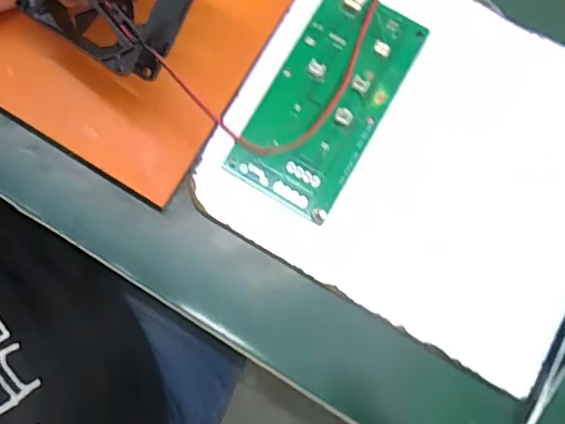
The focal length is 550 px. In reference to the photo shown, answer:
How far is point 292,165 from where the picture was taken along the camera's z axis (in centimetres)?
31.2

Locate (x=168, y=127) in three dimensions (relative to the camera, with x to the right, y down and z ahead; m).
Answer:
(-0.064, -0.048, 0.294)

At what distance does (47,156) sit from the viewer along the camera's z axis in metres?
0.303

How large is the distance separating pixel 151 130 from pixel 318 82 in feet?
0.329

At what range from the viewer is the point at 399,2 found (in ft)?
1.079

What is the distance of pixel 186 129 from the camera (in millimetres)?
293

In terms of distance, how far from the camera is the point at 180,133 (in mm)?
294

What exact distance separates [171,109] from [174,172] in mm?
35

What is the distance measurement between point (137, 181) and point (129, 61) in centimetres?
8.1

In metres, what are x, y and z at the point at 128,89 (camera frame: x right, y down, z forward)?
(-0.088, -0.070, 0.294)

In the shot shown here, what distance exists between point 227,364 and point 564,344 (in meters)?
0.273

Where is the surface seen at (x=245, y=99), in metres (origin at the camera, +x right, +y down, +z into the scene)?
(-0.023, -0.067, 0.312)

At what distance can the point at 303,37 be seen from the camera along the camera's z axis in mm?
319

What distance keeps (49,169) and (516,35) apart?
0.291 metres

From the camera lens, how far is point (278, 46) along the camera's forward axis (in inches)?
12.43

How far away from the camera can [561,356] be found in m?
0.334

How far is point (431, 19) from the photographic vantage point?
336 mm
